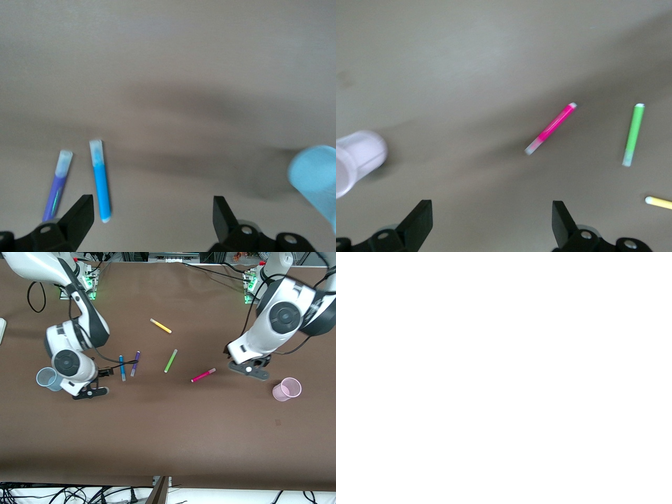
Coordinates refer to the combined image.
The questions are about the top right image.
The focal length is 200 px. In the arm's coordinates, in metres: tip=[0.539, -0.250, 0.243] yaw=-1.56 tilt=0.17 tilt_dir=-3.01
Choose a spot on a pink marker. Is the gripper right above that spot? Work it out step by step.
Pink marker: at (551, 128)
Where the gripper would land: (497, 128)
Gap right in the picture ≈ 0.106 m
Gap up in the picture ≈ -0.003 m
Picture right, in the arm's axes = (cos(yaw), sin(yaw)) = (cos(-1.56), sin(-1.56)) = (0.011, -1.000)
Picture up, in the arm's axes = (-sin(yaw), cos(yaw)) = (1.000, 0.011)
Move = gap right × picture right + gap up × picture up = 0.106 × (0.011, -1.000) + (-0.003) × (1.000, 0.011) = (-0.002, -0.106) m
Goal = tip + move = (0.539, -0.250) + (-0.002, -0.106) = (0.537, -0.356) m
Distance to move = √((-0.002)² + (-0.106)²) = 0.106 m
Lined up (within 0.02 m)? 0.106 ≥ 0.02, so no
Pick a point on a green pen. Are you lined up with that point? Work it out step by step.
Green pen: at (634, 134)
Where the gripper would land: (497, 128)
Gap right in the picture ≈ 0.273 m
Gap up in the picture ≈ -0.019 m
Picture right, in the arm's axes = (cos(yaw), sin(yaw)) = (cos(-1.56), sin(-1.56)) = (0.011, -1.000)
Picture up, in the arm's axes = (-sin(yaw), cos(yaw)) = (1.000, 0.011)
Move = gap right × picture right + gap up × picture up = 0.273 × (0.011, -1.000) + (-0.019) × (1.000, 0.011) = (-0.016, -0.273) m
Goal = tip + move = (0.539, -0.250) + (-0.016, -0.273) = (0.523, -0.523) m
Distance to move = √((-0.016)² + (-0.273)²) = 0.273 m
Lined up (within 0.02 m)? 0.273 ≥ 0.02, so no
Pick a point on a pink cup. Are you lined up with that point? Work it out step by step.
Pink cup: at (357, 160)
Where the gripper would land: (497, 128)
Gap right in the picture ≈ -0.232 m
Gap up in the picture ≈ -0.028 m
Picture right, in the arm's axes = (cos(yaw), sin(yaw)) = (cos(-1.56), sin(-1.56)) = (0.011, -1.000)
Picture up, in the arm's axes = (-sin(yaw), cos(yaw)) = (1.000, 0.011)
Move = gap right × picture right + gap up × picture up = -0.232 × (0.011, -1.000) + (-0.028) × (1.000, 0.011) = (-0.031, 0.232) m
Goal = tip + move = (0.539, -0.250) + (-0.031, 0.232) = (0.508, -0.018) m
Distance to move = √((-0.031)² + 0.232²) = 0.234 m
Lined up (within 0.02 m)? 0.234 ≥ 0.02, so no
